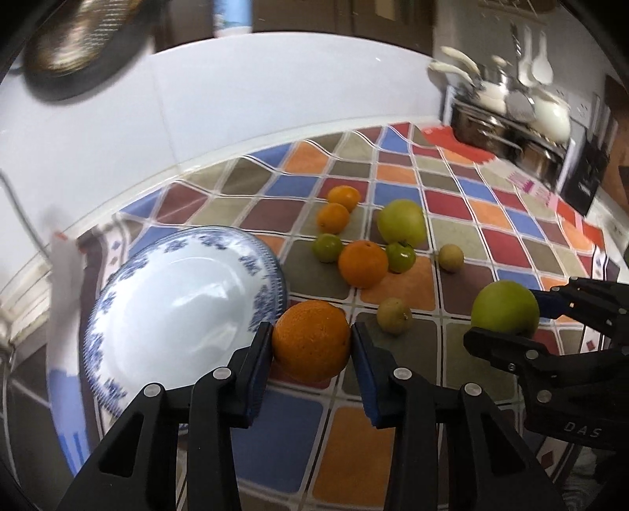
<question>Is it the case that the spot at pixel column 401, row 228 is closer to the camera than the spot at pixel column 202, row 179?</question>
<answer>Yes.</answer>
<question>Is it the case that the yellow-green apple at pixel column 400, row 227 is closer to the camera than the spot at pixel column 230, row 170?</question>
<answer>Yes.</answer>
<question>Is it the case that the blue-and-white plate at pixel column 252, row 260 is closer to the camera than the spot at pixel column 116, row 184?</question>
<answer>Yes.</answer>
